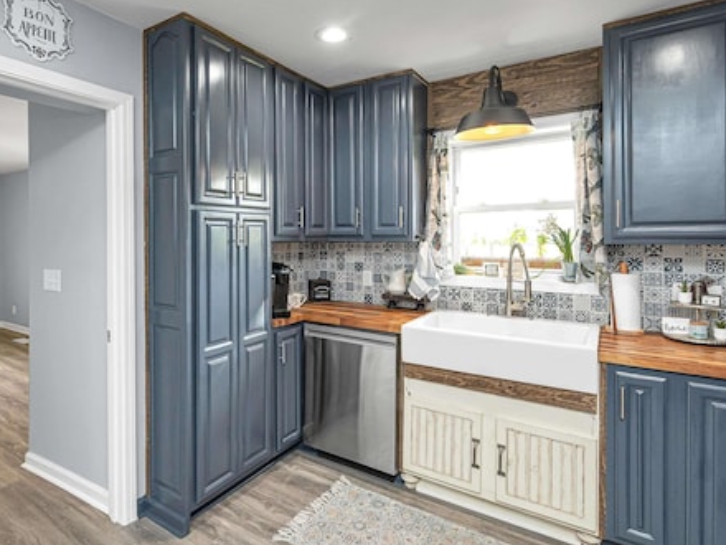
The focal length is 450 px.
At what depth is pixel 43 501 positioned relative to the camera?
2.29 metres

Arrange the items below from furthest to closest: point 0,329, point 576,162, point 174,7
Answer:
point 0,329 → point 576,162 → point 174,7

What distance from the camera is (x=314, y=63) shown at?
273 cm

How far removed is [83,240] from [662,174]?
2.96 metres

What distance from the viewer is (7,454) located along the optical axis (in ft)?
8.99

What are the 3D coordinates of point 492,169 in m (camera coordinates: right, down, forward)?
(0.84, -0.70, 3.13)

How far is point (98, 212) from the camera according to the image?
218 centimetres

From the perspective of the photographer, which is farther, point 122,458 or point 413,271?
point 413,271

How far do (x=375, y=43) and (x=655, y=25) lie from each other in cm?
132

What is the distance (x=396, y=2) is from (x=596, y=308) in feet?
6.48

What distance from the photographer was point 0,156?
5.15 m

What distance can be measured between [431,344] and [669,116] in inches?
61.5

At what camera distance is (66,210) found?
2.34 m

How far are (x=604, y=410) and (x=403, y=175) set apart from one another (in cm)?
167

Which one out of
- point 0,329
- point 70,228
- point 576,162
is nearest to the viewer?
point 70,228

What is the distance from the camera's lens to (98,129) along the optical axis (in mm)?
2141

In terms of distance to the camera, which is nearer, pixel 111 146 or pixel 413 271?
pixel 111 146

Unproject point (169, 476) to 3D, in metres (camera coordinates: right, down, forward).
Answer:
(-1.00, 1.04, 2.19)

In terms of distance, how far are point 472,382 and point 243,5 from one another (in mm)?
2184

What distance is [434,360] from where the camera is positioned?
2.55 m

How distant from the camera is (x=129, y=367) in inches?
84.3

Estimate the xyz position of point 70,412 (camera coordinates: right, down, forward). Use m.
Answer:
(-1.70, 0.81, 2.40)
